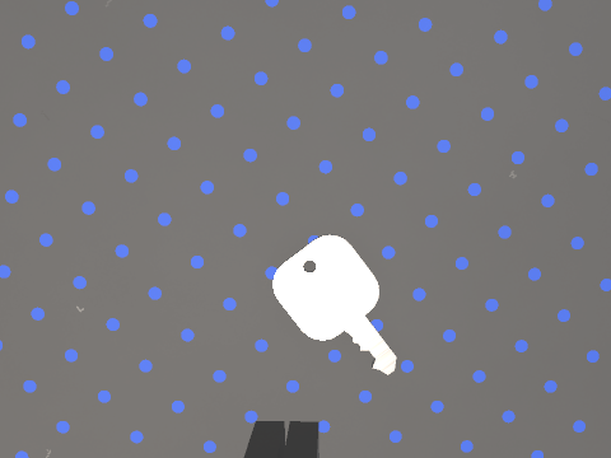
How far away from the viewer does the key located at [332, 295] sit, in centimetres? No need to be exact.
13 centimetres
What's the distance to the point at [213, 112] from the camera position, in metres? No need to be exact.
0.13 metres
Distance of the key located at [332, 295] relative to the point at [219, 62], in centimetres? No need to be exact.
8 centimetres
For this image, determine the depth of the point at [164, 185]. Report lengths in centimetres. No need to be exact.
14 centimetres
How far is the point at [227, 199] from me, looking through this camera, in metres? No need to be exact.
0.14 metres
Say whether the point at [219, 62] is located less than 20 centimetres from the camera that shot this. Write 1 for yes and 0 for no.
1
